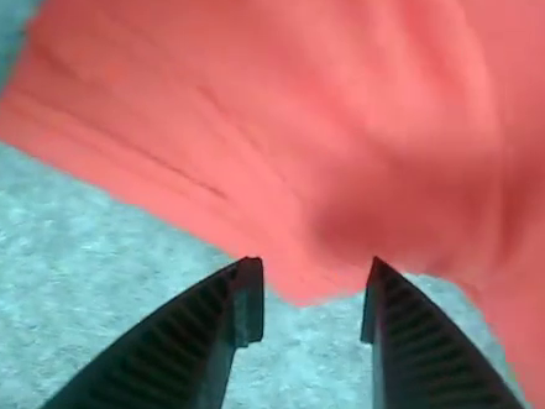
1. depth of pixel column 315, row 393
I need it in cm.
21.0 centimeters
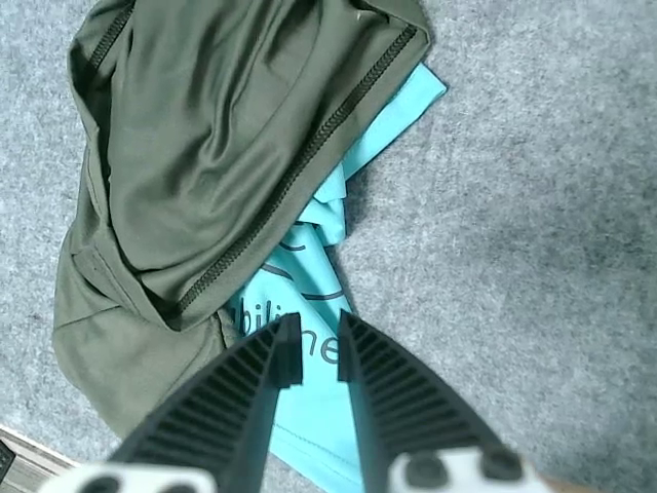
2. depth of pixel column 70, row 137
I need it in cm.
29.8 centimeters
